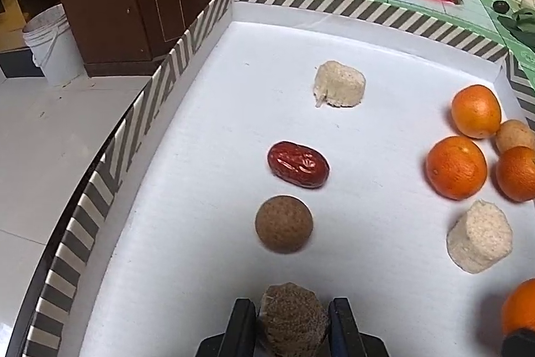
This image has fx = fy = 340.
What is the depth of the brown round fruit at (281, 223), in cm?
13.5
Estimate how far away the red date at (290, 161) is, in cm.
15.2
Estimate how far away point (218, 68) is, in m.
0.198
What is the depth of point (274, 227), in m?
0.131
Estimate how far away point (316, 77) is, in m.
0.183
